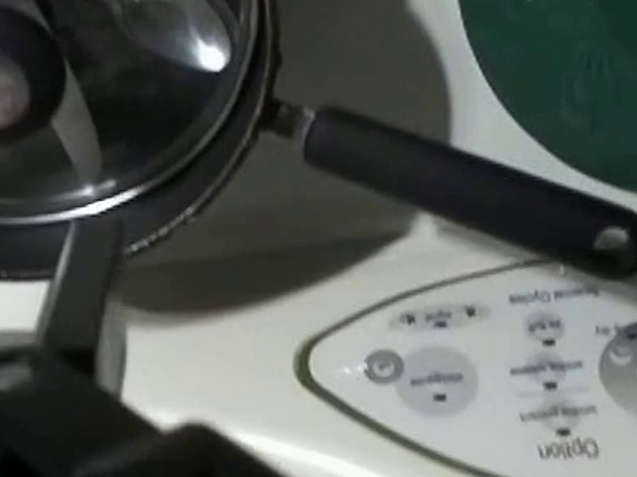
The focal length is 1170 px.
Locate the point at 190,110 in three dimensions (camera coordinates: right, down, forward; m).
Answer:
(-0.051, -0.051, 0.459)

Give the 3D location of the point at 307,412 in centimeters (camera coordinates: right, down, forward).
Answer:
(-0.6, 7.6, 52.7)

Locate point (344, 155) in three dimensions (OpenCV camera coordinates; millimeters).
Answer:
(11, -36, 509)

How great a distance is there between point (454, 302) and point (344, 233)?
72 mm

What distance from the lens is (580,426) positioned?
0.51m

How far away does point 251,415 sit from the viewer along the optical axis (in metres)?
0.53

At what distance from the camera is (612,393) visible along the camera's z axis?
1.712 ft

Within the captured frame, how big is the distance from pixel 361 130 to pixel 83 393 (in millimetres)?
402

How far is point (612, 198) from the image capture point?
1.984 ft

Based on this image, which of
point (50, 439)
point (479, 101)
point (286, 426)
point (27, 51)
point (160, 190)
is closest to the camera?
point (50, 439)

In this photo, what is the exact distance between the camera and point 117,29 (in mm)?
441

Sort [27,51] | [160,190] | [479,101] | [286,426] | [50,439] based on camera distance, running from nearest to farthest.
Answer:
[50,439]
[27,51]
[160,190]
[286,426]
[479,101]

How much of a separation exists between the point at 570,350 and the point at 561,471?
7.0 cm

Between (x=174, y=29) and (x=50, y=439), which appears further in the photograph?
(x=174, y=29)

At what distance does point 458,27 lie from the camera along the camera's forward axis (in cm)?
56.8

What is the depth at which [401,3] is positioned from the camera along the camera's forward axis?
22.15 inches

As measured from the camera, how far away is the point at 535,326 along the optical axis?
22.03 inches

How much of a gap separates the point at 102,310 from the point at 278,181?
1.544 feet

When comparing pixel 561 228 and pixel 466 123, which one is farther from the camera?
pixel 466 123

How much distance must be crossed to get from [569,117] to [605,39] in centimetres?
4.2

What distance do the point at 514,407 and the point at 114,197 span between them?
0.642ft

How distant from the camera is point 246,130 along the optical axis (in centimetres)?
45.7
